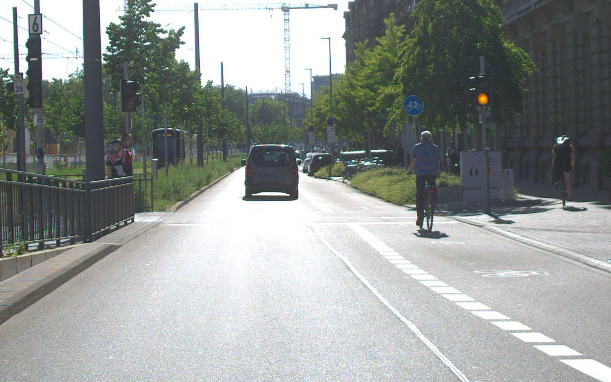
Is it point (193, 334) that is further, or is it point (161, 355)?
point (193, 334)

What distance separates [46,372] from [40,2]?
1790cm

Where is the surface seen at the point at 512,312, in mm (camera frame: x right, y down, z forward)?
(1914, 1116, 12636)

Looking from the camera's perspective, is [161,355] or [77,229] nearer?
[161,355]

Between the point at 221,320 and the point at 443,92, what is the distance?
28.1 m

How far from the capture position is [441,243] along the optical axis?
70.8 feet

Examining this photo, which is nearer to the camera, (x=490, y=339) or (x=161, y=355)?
(x=161, y=355)

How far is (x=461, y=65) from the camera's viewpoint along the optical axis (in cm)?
4134

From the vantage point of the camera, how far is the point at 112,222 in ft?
76.0

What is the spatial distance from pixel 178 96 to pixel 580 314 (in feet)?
127

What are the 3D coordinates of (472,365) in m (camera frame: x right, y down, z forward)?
(1.19, 1.23, 9.69)

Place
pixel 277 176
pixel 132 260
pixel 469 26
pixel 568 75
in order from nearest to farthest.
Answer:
pixel 132 260 < pixel 469 26 < pixel 277 176 < pixel 568 75

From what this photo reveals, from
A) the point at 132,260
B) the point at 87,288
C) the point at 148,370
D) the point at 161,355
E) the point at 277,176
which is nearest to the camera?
the point at 148,370

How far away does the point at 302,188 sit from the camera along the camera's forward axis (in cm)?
4497

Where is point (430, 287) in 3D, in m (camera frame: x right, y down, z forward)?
(1.36, 1.04, 14.83)

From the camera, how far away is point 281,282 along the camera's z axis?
1520 cm

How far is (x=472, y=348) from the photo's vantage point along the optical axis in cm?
1039

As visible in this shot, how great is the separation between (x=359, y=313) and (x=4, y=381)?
178 inches

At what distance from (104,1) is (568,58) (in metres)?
26.8

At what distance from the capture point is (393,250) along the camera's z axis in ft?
65.5

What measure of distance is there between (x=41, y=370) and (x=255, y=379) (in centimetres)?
152

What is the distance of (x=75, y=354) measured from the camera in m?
10.1

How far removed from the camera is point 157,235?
23525 mm
